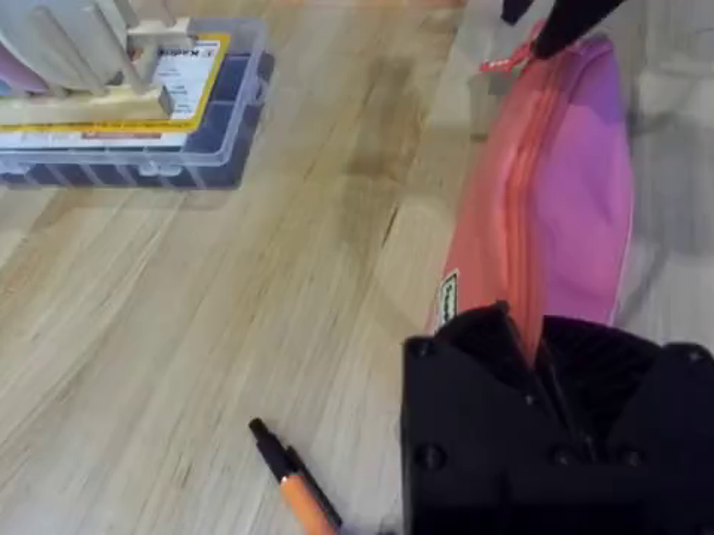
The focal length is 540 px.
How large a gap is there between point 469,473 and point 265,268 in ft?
0.812

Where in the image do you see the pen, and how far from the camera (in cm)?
(296, 488), 25.5 cm

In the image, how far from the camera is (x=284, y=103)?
15.78 inches

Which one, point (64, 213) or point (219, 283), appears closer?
point (219, 283)

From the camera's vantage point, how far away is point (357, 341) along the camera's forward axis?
0.976 ft

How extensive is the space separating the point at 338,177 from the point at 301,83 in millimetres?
97

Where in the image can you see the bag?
[555, 195]

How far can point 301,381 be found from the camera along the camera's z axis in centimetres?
29.1

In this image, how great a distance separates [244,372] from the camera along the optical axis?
0.298m

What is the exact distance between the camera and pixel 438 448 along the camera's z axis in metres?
0.105

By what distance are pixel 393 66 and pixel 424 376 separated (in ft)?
1.086

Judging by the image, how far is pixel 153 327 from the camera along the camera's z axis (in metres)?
0.321

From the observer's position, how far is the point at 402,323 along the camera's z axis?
299 mm

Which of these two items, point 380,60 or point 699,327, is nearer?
point 699,327

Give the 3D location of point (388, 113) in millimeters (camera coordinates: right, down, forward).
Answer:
(23, -108, 382)

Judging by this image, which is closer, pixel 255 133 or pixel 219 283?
pixel 219 283

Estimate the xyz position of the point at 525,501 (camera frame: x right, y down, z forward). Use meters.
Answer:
(0.028, 0.039, 0.089)

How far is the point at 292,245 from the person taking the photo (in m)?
0.336

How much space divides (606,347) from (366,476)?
0.156 metres
